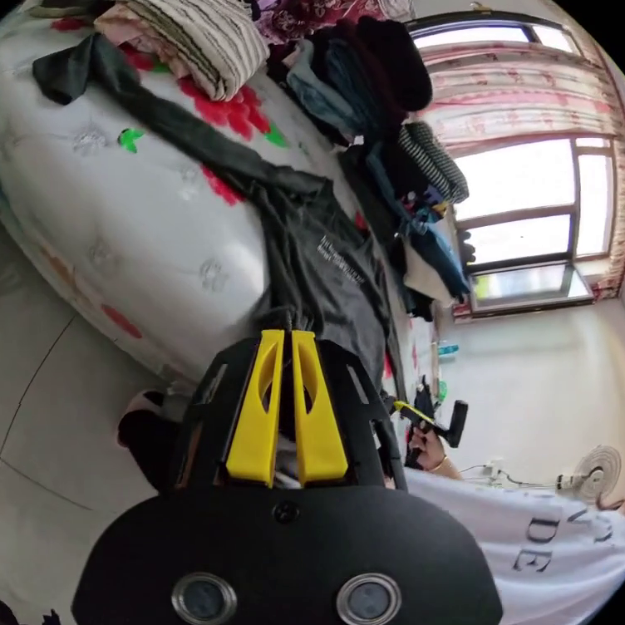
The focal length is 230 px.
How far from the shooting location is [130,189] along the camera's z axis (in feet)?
0.592

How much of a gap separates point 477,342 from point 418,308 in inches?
78.95

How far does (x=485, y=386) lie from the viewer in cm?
214.7

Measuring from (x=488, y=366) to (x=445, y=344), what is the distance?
0.598 meters

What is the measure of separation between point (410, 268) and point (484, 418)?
215.5 centimetres

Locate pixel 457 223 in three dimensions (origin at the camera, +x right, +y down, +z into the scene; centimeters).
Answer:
(170.2, -104.8, 235.9)

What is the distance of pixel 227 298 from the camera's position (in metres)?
0.272

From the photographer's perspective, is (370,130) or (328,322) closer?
(328,322)

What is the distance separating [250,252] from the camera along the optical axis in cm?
32.0

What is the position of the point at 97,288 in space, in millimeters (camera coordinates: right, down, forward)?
(-248, -33, 199)

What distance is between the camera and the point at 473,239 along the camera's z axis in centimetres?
247.0

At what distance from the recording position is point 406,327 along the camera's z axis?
3.851 ft

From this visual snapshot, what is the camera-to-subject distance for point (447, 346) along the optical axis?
8.344ft

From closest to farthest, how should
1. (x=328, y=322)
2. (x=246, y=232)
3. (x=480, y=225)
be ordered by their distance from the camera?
(x=246, y=232) → (x=328, y=322) → (x=480, y=225)

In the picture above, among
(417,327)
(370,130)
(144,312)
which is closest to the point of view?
(144,312)

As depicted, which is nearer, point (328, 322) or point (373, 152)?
point (328, 322)

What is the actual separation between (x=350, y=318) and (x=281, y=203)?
1.002ft

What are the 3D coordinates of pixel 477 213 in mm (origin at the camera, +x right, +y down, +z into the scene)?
(1839, -1118, 2121)

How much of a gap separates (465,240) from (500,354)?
1.419 m

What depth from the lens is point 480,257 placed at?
8.487 feet

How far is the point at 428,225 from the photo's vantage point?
2.746ft

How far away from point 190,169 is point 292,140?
0.353 m
